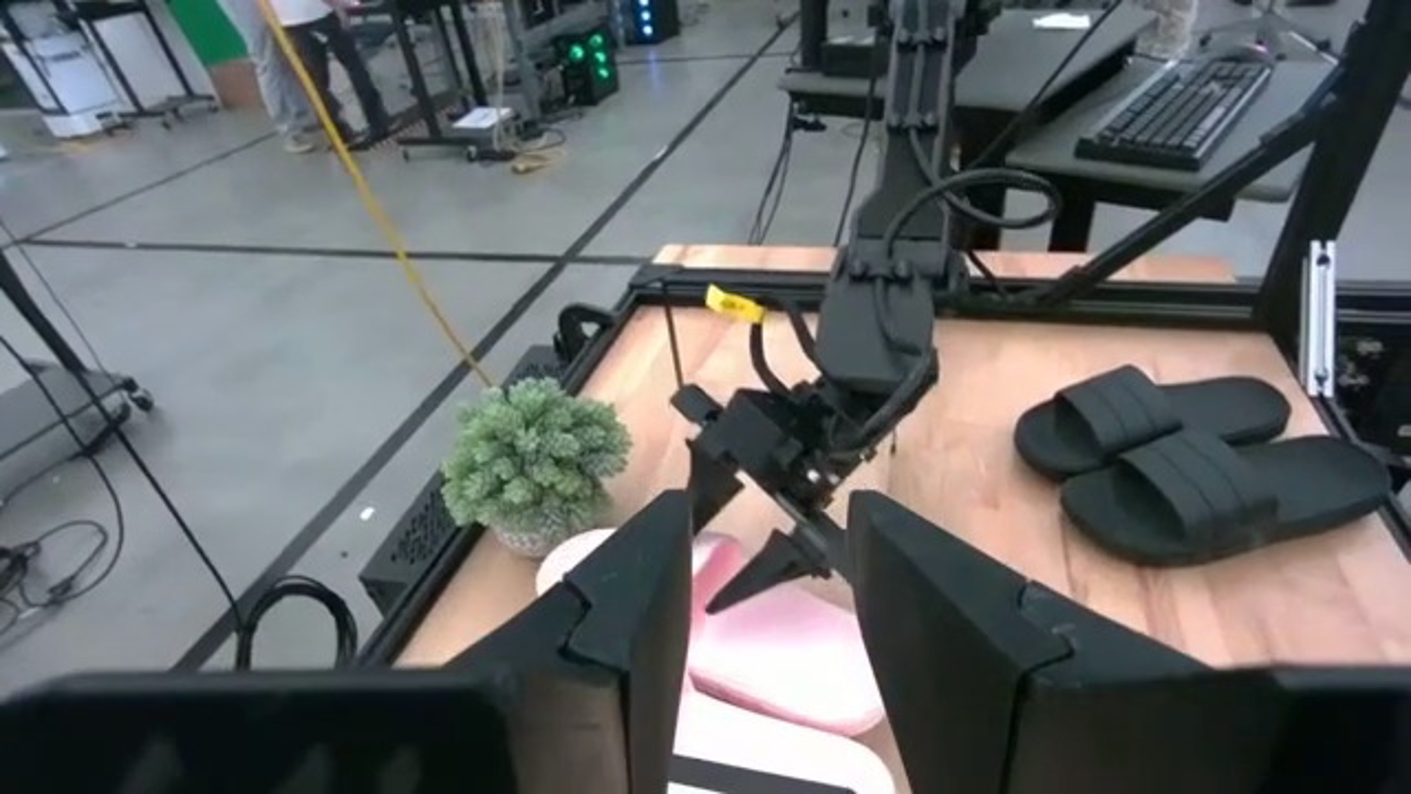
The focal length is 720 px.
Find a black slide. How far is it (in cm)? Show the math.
Position in the image: (1198, 499)
Endpoints: (1211, 436), (1241, 551)
Apparent size = √((1241 - 1211)² + (551 - 436)²) = 119 px
Actual size ≈ 8.7 cm
Depth = focal length × actual size / apparent size = 720 × 8.7 / 119 = 52.6 cm
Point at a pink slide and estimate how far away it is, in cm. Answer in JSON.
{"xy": [785, 636], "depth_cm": 44.4}
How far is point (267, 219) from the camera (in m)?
4.000
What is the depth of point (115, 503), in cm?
212.9
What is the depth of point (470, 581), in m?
0.602
